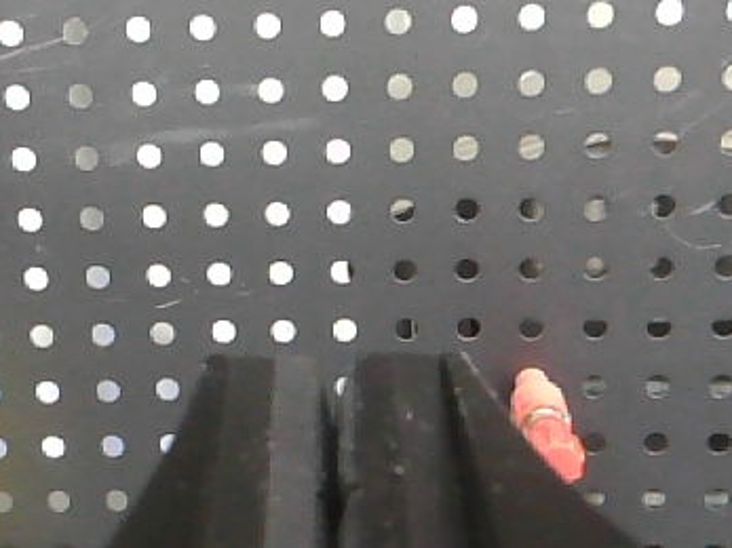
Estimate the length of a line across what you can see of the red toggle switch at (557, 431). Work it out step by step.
True size ≈ 2.7 cm
Edges: (515, 381), (586, 465)
Size in the image = √((586 − 515)² + (465 − 381)²) = 110 px
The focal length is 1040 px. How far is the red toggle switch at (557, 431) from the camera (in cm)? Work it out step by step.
Distance = focal length × true size / size in the image = 1040 × 2.7 / 110 = 25.5 cm
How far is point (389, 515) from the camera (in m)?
0.09
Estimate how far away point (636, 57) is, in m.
0.26
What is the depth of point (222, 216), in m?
0.27
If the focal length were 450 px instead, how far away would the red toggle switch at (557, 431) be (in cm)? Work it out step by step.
Distance = focal length × true size / size in the image = 450 × 2.7 / 110 = 11.0 cm
